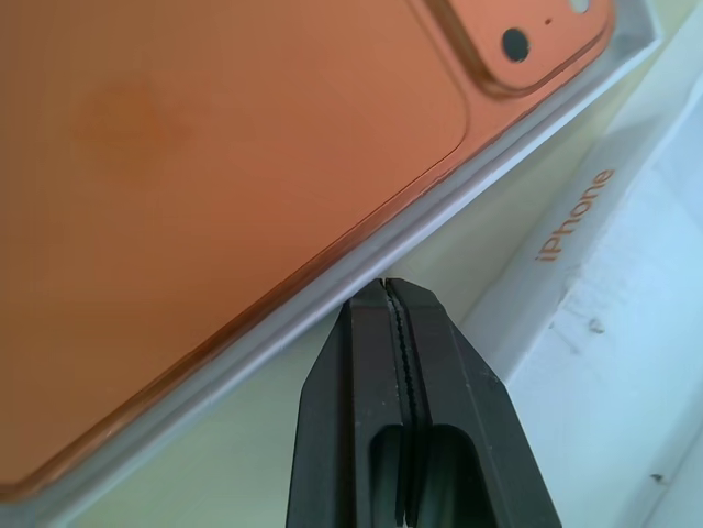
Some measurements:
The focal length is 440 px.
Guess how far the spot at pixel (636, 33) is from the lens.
4.2in or so.

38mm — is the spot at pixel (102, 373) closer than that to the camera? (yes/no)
no

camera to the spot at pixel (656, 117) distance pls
Maybe 4.4in.

